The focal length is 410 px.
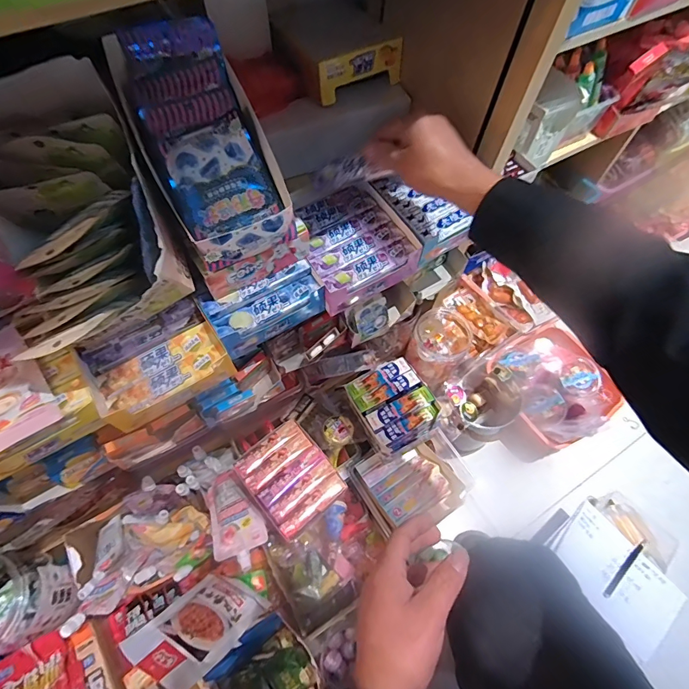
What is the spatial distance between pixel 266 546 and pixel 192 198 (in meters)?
0.58

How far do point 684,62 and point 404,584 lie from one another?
1.00 metres

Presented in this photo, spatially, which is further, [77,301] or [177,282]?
[177,282]

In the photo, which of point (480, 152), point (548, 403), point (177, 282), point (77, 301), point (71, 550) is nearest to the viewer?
point (77, 301)

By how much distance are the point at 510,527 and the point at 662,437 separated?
0.71 m

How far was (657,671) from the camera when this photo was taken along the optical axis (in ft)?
2.66

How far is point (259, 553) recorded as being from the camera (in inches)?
29.55

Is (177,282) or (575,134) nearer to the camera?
(177,282)

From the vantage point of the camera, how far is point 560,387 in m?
0.87

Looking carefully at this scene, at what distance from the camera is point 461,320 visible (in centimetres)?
92.9

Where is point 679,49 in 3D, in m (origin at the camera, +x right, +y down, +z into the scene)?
(0.632, -0.556, 0.775)

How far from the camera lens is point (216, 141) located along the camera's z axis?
405 mm

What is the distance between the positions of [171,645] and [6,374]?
46.3 cm

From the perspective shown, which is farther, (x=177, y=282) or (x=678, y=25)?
(x=678, y=25)

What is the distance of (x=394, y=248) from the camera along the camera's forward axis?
1.644ft

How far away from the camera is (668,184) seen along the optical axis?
1196 millimetres

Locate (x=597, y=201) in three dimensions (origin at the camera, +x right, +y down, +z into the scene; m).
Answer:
(0.702, -0.397, 1.138)

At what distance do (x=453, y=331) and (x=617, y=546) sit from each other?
1.668 ft

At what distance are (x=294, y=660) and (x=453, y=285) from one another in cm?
80.5

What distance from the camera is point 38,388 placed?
0.39 meters

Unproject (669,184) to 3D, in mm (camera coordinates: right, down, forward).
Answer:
(951, -469, 1202)

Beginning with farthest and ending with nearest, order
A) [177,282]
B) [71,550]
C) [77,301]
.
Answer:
[71,550] → [177,282] → [77,301]

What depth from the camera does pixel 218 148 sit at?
15.90 inches
